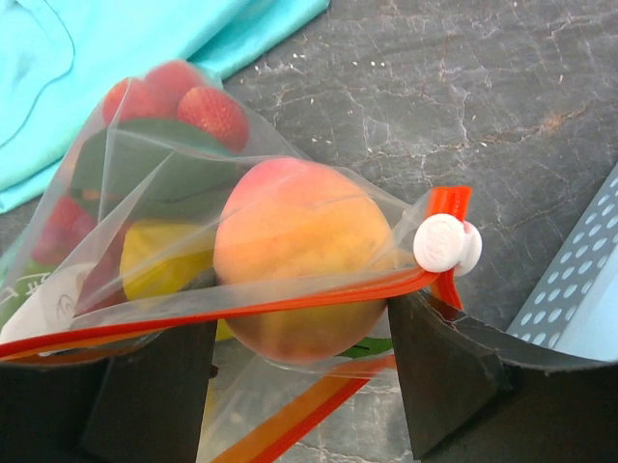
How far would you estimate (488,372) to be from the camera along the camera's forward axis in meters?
0.065

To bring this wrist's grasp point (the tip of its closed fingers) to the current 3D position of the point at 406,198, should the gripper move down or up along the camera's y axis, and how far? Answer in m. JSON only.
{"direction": "up", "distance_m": 0.040}

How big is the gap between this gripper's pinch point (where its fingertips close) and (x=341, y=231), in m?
0.027

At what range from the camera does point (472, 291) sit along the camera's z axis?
23.9cm

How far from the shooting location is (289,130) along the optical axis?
27.7cm

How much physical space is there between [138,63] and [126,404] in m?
0.270

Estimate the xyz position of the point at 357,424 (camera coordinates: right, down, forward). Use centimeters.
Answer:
(2.9, 11.6, 22.5)

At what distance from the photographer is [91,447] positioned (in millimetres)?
62

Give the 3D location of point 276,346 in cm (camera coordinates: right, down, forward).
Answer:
(-1.1, 3.8, 12.6)

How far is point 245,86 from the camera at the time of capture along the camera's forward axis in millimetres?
290

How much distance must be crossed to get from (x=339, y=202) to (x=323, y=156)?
137 mm

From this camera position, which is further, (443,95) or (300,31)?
(300,31)

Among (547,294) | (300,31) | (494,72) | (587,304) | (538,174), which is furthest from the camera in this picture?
(300,31)

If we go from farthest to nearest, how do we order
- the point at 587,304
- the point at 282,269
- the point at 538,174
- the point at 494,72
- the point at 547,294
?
1. the point at 494,72
2. the point at 538,174
3. the point at 547,294
4. the point at 587,304
5. the point at 282,269

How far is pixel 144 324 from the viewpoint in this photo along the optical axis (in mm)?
90

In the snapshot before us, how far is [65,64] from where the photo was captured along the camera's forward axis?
280mm

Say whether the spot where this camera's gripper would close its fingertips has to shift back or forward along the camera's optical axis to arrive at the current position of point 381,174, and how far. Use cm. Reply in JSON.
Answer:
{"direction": "forward", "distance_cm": 11.4}

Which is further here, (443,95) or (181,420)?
(443,95)

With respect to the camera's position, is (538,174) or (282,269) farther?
(538,174)

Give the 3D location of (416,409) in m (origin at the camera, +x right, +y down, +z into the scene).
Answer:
(0.031, 0.051, 0.107)

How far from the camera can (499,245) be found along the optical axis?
9.66 inches

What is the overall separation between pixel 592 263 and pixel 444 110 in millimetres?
145

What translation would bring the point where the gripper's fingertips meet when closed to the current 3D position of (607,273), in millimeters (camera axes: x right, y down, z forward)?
(126, 0, 5)

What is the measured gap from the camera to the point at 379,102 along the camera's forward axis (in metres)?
0.278

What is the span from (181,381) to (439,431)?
0.214 feet

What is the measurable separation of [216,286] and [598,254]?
17.8 centimetres

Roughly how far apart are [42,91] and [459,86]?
30.6 cm
